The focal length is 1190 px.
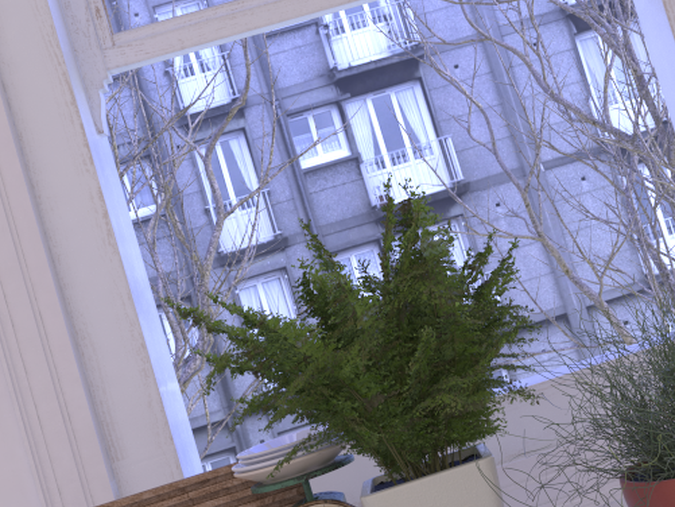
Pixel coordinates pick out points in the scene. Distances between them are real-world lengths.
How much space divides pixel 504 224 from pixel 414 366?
13.3ft

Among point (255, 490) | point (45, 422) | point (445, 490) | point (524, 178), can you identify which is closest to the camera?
point (445, 490)

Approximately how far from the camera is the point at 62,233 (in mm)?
2071

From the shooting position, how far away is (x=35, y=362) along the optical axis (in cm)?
202

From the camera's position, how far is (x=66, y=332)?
6.64 ft

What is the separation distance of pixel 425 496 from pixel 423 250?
29 centimetres

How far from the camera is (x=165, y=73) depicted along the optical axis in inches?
214

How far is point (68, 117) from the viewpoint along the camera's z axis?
6.83 feet

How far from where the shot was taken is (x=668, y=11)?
204 centimetres

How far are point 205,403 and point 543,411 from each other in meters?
2.14

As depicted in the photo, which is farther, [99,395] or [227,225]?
[227,225]

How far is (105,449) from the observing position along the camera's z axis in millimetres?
2044

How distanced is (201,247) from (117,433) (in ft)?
11.1

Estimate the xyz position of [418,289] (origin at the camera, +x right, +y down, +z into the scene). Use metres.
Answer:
(0.09, 0.04, 1.34)

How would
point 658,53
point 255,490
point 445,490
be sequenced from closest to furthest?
point 445,490 → point 255,490 → point 658,53

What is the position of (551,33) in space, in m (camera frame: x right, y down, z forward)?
(0.98, -1.01, 5.38)

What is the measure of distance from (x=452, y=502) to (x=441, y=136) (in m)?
4.07

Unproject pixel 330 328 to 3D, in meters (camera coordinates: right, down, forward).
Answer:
(-0.01, 0.09, 1.46)

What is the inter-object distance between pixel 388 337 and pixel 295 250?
13.1 ft

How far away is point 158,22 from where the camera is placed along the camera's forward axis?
7.21ft

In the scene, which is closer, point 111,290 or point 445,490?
point 445,490

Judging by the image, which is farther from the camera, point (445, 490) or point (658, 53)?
point (658, 53)

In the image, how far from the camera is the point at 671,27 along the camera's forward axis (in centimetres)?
204
